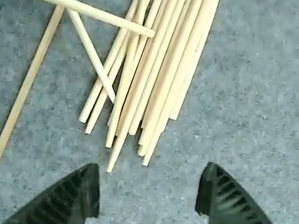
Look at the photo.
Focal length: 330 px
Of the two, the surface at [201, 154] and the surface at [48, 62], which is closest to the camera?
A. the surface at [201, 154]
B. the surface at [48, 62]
B
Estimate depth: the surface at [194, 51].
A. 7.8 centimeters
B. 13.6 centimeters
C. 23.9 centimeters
C
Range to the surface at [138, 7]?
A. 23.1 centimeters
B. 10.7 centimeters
A
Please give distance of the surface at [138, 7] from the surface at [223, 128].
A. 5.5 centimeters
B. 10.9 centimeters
B
